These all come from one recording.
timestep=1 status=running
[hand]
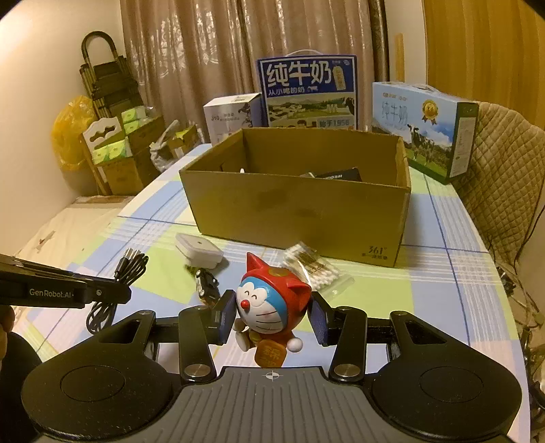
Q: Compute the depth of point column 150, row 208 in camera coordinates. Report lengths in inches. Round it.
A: Maybe 22 inches.
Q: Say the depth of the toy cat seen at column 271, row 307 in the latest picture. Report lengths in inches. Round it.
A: I'd say 5 inches.
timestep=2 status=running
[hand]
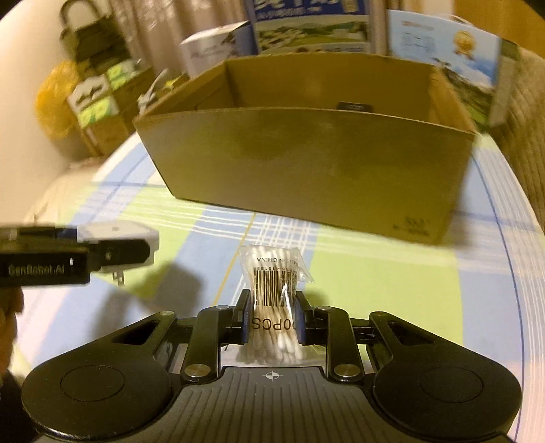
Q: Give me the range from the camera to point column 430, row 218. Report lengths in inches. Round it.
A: 8 inches from the camera.
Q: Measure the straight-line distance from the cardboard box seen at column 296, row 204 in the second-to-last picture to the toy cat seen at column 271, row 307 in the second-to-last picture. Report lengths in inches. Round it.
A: ~9 inches
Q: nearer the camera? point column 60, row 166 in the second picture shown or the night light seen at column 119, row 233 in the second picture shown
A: That's the night light seen at column 119, row 233 in the second picture shown.
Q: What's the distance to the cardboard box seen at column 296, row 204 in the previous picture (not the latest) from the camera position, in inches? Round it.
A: Somewhere near 13 inches.
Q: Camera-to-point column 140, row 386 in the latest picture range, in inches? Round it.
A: Roughly 2 inches from the viewpoint.
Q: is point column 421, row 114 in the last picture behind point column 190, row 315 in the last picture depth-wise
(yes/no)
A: Yes.
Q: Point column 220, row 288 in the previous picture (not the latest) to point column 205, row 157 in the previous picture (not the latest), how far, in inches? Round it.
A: Approximately 9 inches.
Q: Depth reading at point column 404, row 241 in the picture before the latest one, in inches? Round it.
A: Point column 404, row 241 in the picture before the latest one sits about 15 inches away.
